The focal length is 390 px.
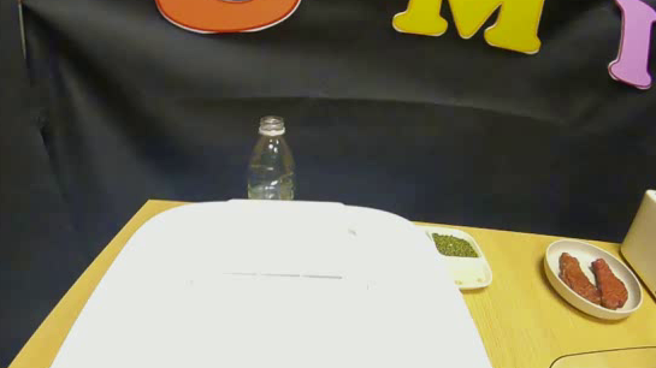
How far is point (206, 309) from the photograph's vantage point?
0.209m

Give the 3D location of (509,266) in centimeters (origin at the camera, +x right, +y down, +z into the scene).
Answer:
(28.1, 12.9, 52.9)

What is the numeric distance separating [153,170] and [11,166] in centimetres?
29.8

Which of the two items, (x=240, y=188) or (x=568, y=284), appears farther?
(x=240, y=188)

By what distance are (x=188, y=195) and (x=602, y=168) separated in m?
0.978

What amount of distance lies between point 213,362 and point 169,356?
0.081 feet

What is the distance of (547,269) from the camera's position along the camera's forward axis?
50.3cm

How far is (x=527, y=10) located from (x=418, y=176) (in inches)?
18.84

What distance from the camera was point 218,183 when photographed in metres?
0.758

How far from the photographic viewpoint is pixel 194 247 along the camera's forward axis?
10.39 inches

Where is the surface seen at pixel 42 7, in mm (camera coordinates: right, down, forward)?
(-511, -424, 513)

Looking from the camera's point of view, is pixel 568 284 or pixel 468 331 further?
pixel 568 284

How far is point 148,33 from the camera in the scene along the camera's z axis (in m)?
0.598

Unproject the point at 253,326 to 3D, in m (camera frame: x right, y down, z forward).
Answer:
(-0.042, 0.091, 0.201)

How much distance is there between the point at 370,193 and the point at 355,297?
0.584 meters

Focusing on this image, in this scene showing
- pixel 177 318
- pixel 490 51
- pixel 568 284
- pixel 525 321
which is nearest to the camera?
pixel 177 318

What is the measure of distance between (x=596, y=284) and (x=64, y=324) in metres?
0.745

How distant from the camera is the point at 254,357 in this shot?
0.178m

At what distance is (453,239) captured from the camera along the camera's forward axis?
1.901ft

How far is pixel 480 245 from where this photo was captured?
58.4 cm

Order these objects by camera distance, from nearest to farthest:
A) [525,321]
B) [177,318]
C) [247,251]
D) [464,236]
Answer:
[177,318], [247,251], [525,321], [464,236]

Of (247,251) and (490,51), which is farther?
(490,51)

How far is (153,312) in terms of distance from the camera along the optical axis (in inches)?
7.86
